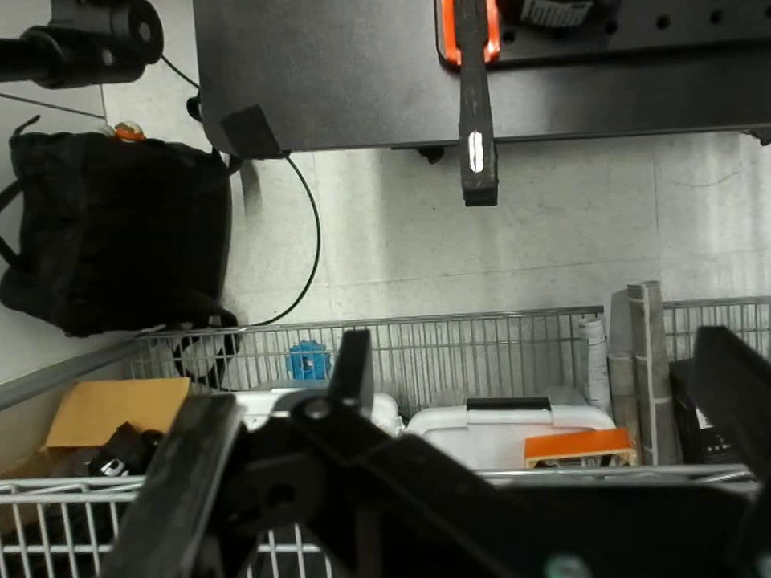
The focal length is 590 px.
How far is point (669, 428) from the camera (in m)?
0.880
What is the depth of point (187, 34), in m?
1.092
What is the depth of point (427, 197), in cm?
110.0
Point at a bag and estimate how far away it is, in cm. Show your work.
Position in the image: (118, 266)
Edges: (104, 331), (109, 136)
Span in pixels = √((109 - 104)² + (331 - 136)²) = 195 px
Physical span ≈ 27.3 cm
Depth = focal length × physical span / span in pixels = 590 × 27.3 / 195 = 82.6 cm
